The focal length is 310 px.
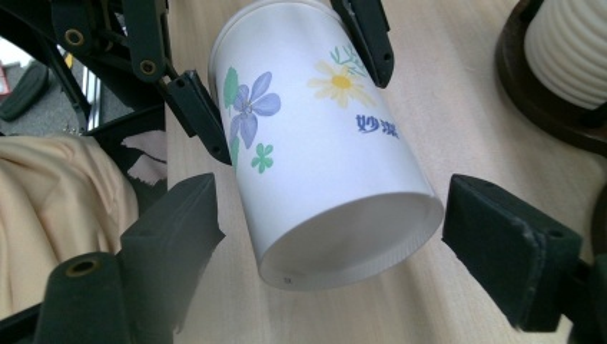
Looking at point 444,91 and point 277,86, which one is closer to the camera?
point 277,86

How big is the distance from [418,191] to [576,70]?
0.377 feet

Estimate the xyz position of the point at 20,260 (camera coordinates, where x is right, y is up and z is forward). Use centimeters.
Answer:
(-19.3, -6.1, 21.2)

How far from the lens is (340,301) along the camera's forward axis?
0.153 meters

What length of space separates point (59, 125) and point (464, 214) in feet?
4.789

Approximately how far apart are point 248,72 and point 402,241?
0.071 metres

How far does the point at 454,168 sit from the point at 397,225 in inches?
3.55

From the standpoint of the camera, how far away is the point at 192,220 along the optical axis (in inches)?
2.93

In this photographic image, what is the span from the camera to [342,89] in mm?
87

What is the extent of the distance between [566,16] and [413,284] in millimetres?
130

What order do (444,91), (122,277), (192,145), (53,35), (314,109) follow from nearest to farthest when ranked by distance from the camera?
(122,277) < (314,109) < (444,91) < (192,145) < (53,35)

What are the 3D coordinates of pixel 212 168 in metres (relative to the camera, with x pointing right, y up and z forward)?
(-0.056, 0.002, 0.192)

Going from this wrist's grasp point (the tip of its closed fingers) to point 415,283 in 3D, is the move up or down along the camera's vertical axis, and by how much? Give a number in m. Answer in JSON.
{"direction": "down", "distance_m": 0.046}

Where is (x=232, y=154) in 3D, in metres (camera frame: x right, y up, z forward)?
(-0.022, 0.005, 0.096)

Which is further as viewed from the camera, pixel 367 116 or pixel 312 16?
pixel 312 16

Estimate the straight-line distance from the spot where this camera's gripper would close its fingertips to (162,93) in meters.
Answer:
0.070

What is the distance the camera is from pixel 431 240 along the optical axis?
0.151 meters

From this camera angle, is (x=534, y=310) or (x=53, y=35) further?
(x=53, y=35)

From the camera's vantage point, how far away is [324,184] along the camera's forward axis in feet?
0.236

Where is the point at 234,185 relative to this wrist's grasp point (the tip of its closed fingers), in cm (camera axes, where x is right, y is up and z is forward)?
(-5.0, -0.2, 7.3)

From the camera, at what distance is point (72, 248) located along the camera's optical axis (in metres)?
0.226

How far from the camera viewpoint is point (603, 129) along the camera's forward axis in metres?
0.137

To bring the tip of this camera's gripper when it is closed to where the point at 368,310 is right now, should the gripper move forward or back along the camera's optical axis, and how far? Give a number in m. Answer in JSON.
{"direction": "forward", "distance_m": 0.036}

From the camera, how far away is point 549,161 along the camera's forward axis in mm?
149

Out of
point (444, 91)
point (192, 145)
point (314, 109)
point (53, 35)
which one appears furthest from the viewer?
point (53, 35)

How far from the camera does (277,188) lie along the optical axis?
0.251 feet

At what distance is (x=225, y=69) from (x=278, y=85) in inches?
1.09
